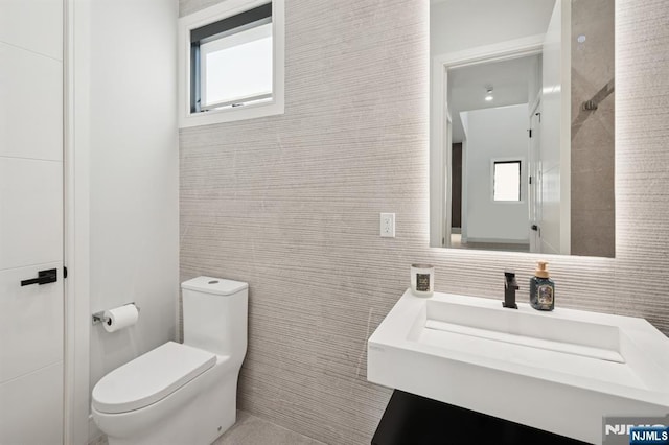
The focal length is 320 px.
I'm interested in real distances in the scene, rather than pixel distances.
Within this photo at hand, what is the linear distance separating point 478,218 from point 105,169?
6.03 ft

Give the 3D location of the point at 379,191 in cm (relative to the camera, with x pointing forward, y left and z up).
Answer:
(147, -21, 14)

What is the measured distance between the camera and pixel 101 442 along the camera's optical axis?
5.23 ft

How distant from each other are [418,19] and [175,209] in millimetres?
1735

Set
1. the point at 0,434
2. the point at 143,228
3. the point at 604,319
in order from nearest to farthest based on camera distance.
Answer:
the point at 604,319, the point at 0,434, the point at 143,228

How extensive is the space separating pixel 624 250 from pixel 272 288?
1.53 m

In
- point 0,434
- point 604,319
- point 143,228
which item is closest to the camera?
point 604,319

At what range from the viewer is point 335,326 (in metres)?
1.57

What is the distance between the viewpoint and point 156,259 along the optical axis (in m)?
1.92

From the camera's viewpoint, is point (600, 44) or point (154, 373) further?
point (154, 373)

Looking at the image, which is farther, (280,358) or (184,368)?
(280,358)

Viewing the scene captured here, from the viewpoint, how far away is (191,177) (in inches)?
78.9

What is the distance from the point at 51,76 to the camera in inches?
56.1

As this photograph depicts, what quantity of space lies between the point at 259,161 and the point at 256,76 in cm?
57

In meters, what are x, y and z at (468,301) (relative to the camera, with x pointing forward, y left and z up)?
(1.23, -0.52, -0.31)

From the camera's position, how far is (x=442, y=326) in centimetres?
118

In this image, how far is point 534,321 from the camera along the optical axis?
108 cm

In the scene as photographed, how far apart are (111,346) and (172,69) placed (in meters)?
1.67

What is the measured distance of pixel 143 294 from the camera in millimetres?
1854

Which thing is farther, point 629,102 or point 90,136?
point 90,136

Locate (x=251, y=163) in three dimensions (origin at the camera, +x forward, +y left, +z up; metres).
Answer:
(1.80, 0.47, 0.34)

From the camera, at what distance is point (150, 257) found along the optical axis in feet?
6.18

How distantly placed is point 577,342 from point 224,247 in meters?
1.71
